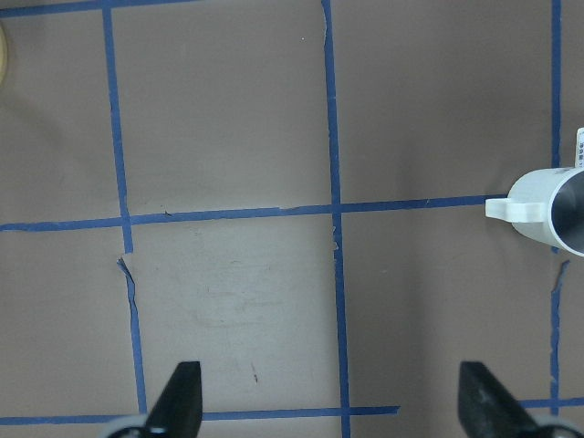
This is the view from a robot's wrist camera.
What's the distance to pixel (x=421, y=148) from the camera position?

18.2 inches.

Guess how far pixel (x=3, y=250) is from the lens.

19.3 inches.

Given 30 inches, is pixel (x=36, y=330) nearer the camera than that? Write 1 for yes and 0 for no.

1

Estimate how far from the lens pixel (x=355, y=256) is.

18.8 inches.

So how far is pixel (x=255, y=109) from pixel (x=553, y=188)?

11.9 inches.

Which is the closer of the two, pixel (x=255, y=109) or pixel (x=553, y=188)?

Pixel (x=553, y=188).

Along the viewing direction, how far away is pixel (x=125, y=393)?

19.8 inches.

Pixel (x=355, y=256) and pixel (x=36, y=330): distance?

15.2 inches.

